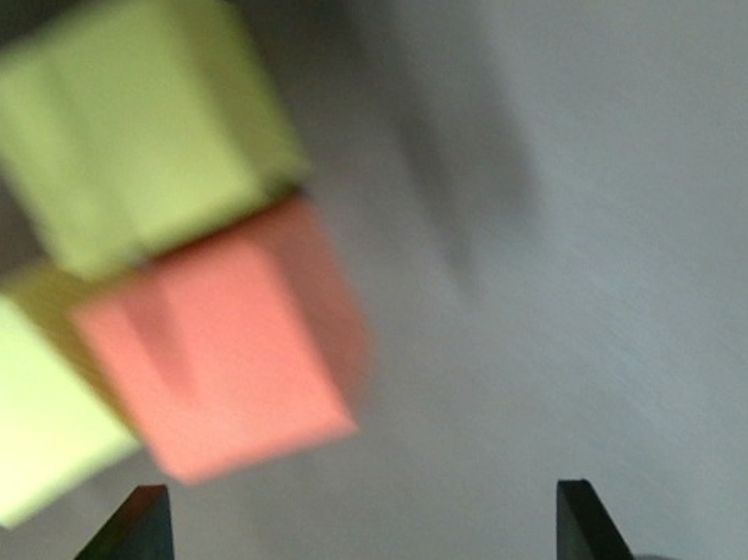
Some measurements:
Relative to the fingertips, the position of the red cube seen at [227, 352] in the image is higher.
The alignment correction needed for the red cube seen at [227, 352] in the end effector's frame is 3.7 centimetres to the left and 3.2 centimetres up.
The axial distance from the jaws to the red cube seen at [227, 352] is 1.3 centimetres.
